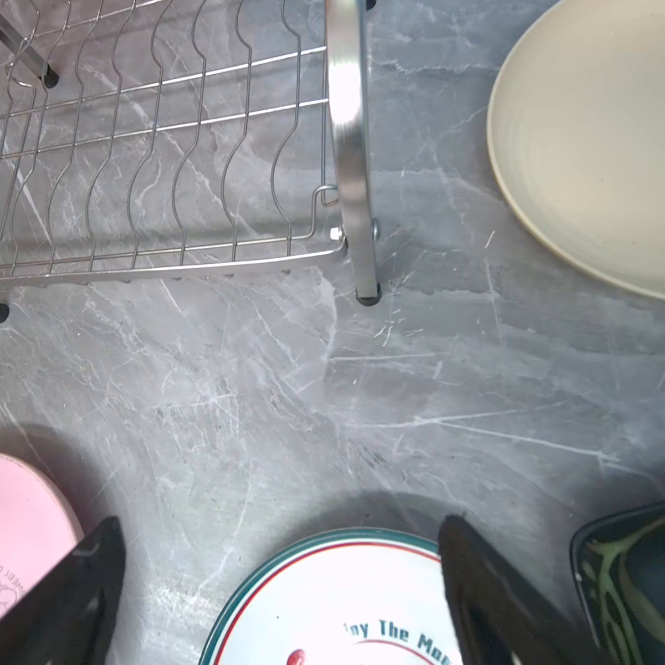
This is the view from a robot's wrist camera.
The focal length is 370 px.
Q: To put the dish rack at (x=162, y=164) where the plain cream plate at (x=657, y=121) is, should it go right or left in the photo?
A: Right
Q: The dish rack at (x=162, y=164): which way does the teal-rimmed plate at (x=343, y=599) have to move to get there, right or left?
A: Left
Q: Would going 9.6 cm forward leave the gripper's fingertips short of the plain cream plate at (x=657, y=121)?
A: Yes
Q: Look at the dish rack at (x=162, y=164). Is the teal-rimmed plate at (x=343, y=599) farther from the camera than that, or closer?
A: Closer
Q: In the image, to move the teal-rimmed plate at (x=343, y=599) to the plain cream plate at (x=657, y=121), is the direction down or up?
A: Up
